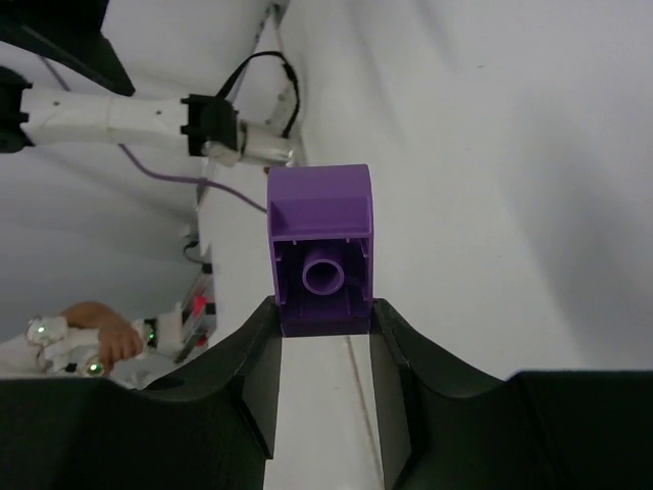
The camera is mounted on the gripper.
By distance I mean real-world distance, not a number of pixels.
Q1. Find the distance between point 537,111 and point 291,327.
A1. approx. 259 mm

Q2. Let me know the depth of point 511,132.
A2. approx. 309 mm

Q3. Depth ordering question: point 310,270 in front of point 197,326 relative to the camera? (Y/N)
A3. Y

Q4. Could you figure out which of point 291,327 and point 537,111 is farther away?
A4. point 537,111

